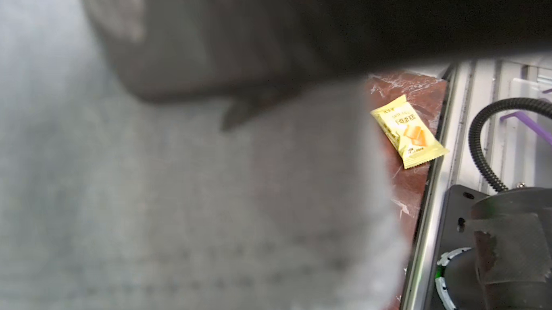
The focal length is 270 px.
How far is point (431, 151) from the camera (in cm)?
32.5
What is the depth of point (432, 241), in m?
0.284
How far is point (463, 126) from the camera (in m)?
0.342
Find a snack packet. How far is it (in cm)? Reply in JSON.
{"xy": [407, 130], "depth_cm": 33.6}
